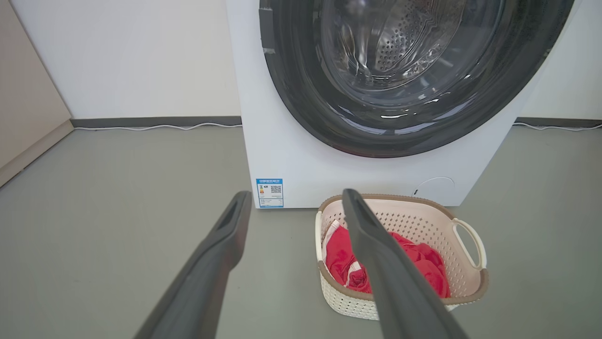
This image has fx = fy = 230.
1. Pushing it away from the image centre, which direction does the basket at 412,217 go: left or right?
right
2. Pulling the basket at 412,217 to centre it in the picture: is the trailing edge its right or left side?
right
